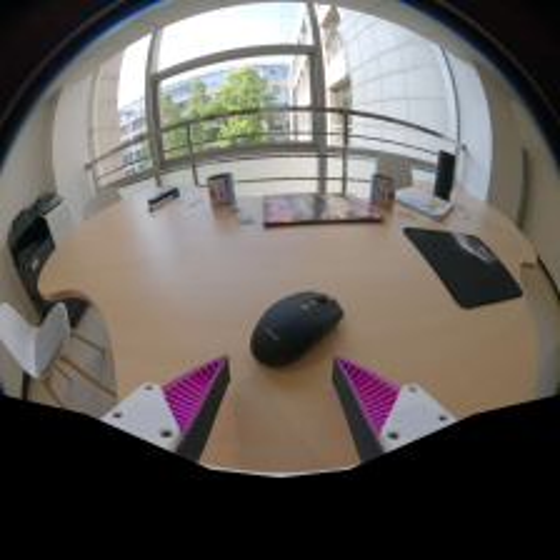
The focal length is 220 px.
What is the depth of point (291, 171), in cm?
173.6
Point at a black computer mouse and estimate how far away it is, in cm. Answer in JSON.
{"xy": [296, 326], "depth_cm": 20.2}
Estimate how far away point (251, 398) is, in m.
0.179
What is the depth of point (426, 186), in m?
0.785
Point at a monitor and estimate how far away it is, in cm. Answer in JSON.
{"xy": [443, 176], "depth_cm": 60.0}
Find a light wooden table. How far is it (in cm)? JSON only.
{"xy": [201, 263], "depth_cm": 35.3}
